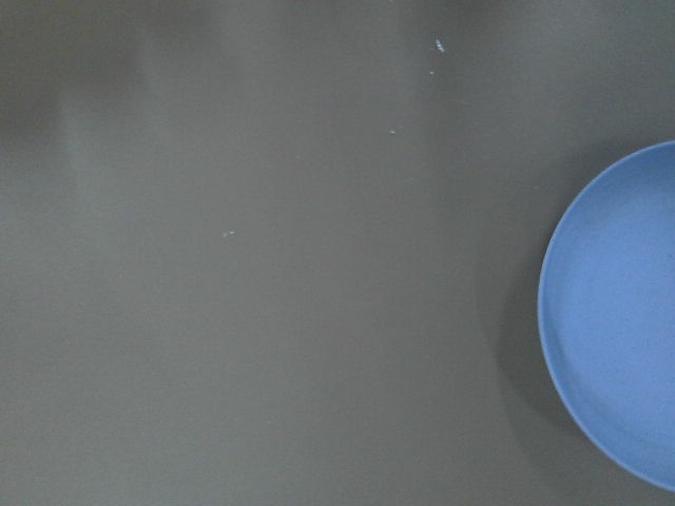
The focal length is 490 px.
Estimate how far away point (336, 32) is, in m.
0.352
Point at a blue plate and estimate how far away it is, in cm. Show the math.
Pixel: (608, 271)
Endpoints: (606, 170), (606, 452)
Span in the image = 452 - 170 = 282 px
Real span: about 17.6 cm
Depth = focal length * real span / span in the image = 490 * 17.6 / 282 = 30.6 cm
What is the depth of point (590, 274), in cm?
33.2
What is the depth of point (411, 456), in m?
0.320
